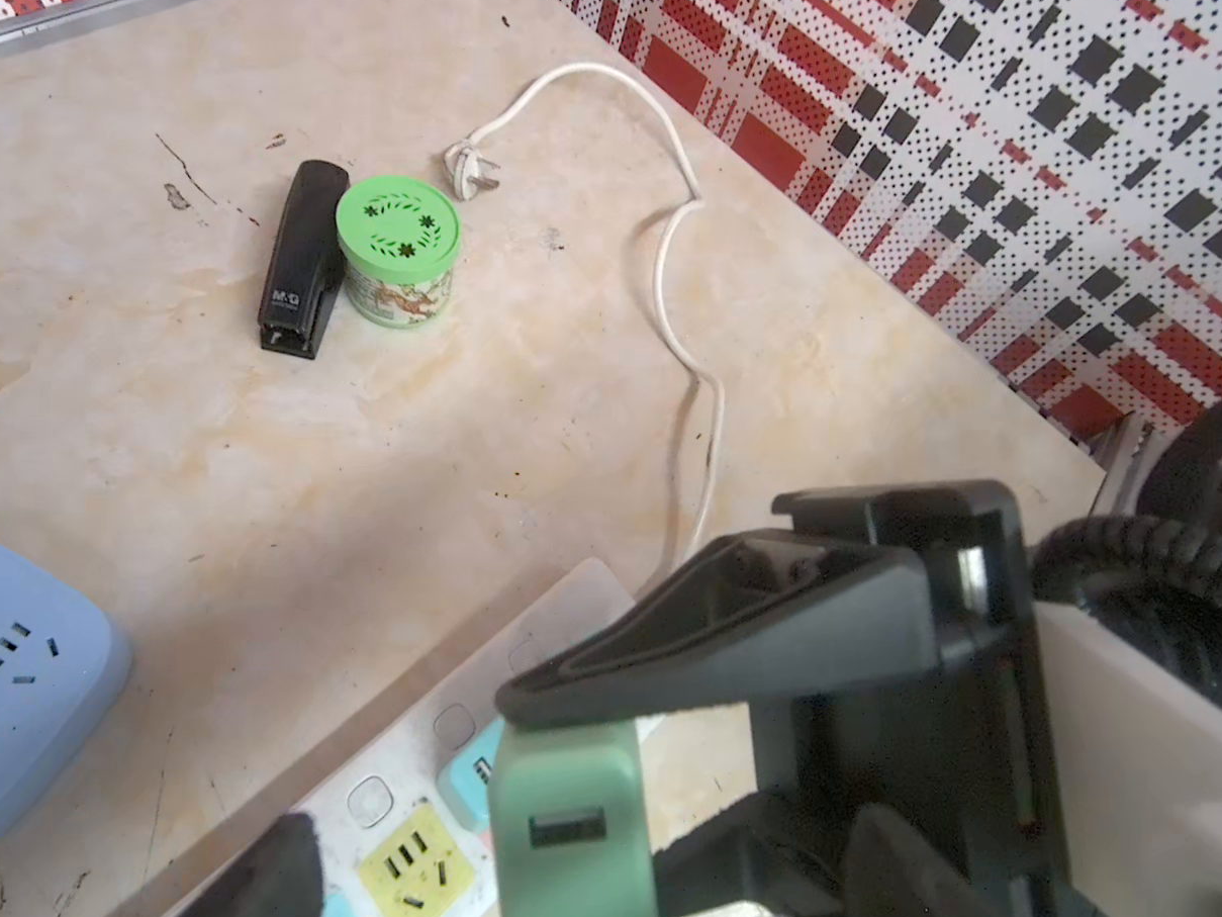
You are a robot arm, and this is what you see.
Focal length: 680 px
Trimming the picture strip by strip from its top, does the black stapler survive longer than the white power strip?
A. no
B. yes
Answer:
A
Would cropping away the right half of the photo leave the black stapler in it?
A. no
B. yes
Answer:
B
